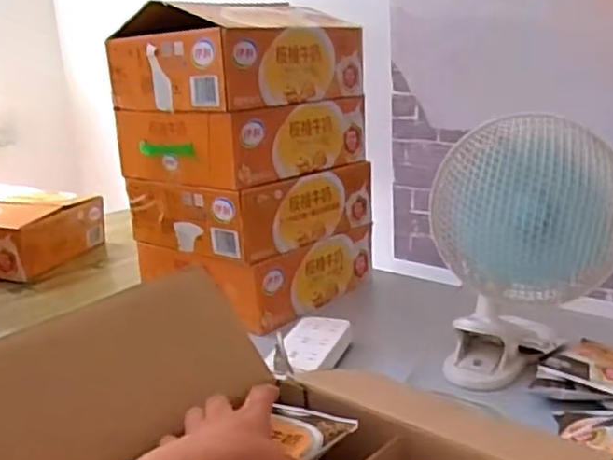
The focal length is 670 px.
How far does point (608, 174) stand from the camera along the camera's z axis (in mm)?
753

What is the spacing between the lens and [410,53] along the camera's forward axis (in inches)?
52.06

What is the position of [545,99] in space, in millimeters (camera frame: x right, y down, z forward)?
(418, -228, 1177)

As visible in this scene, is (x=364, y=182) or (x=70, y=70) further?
(x=70, y=70)

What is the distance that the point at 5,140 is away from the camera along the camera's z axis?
1.894 m

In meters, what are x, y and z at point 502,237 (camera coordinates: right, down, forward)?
(0.232, 0.009, 0.797)

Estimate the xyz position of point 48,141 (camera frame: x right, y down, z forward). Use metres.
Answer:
(-0.776, -0.266, 2.007)

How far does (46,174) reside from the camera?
2007 millimetres

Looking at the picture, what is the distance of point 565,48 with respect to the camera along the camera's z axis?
3.723 ft

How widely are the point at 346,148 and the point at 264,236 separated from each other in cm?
23.0

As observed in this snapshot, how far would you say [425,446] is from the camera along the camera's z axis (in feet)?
1.684

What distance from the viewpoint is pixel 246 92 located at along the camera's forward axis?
35.32 inches

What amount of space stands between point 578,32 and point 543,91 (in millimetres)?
111

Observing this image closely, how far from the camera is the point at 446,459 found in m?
0.504

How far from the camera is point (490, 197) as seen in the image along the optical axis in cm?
79.0

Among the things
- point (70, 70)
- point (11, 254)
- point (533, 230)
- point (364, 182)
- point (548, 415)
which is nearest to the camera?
point (548, 415)

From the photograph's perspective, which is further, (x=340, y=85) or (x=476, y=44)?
(x=476, y=44)

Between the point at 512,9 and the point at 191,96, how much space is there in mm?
616

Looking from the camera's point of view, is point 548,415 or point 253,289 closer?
point 548,415

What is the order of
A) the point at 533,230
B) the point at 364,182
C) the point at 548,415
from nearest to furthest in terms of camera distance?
the point at 548,415
the point at 533,230
the point at 364,182

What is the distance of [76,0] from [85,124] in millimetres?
369

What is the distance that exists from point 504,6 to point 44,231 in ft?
3.108

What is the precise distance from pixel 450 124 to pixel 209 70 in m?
0.596
